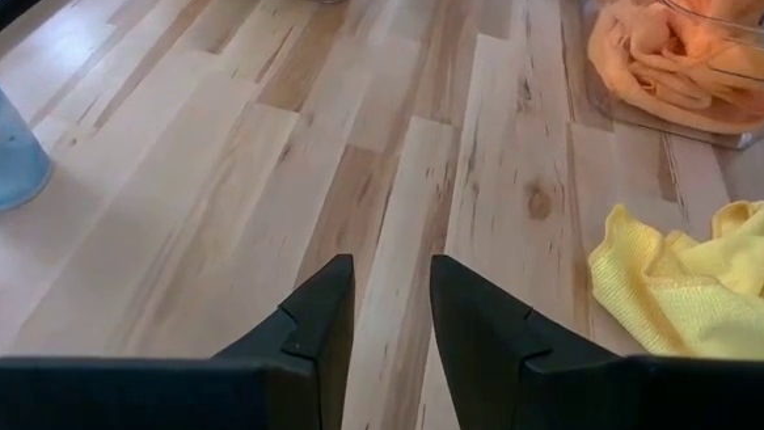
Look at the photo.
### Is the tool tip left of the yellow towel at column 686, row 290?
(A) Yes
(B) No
(A)

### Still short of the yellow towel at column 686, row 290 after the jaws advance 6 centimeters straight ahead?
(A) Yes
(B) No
(A)

